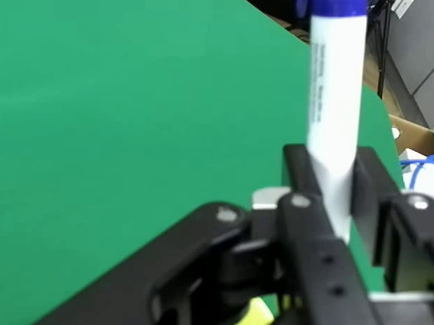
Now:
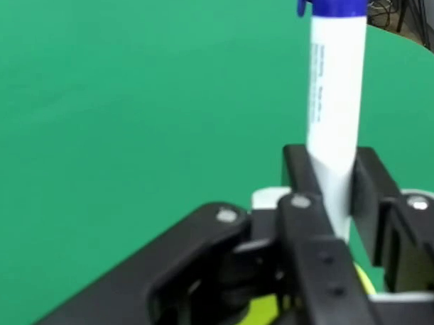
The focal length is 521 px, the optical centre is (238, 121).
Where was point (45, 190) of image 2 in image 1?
[2, 180]
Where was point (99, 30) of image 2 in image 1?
[80, 19]
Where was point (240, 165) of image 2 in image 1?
[188, 186]
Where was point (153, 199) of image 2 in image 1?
[103, 207]
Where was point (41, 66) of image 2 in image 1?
[17, 46]
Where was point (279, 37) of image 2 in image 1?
[248, 60]
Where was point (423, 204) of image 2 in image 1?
on the gripper
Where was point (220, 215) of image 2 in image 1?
on the gripper
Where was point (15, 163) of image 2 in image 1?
out of view
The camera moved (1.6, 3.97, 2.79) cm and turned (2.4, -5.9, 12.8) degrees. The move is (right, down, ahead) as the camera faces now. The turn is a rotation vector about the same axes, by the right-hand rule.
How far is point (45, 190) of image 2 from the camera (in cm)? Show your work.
In image 1: (2, 180)
Lens distortion: small
With the camera's turn undone = (2, 180) rotated by (-2.4, 5.9, -12.8) degrees = (83, 243)
Shift in y = 243 - 190 = 53 px
Pixels from centre = 243 - 121 = 122 px
Depth = (focal length * move down - pixels from centre * move ahead) / shift = (521 * 3.97 - 122 * 2.79) / 53 = (2068.37 - 340.38) / 53 = 1727.99 / 53 = 32.6 cm
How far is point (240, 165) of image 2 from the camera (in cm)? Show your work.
In image 1: (188, 186)
Lens distortion: small
With the camera's turn undone = (188, 186) rotated by (-2.4, 5.9, -12.8) degrees = (259, 211)
Shift in y = 211 - 165 = 46 px
Pixels from centre = 211 - 121 = 90 px
Depth = (focal length * move down - pixels from centre * move ahead) / shift = (521 * 3.97 - 90 * 2.79) / 46 = (2068.37 - 251.1) / 46 = 1817.27 / 46 = 39.5 cm
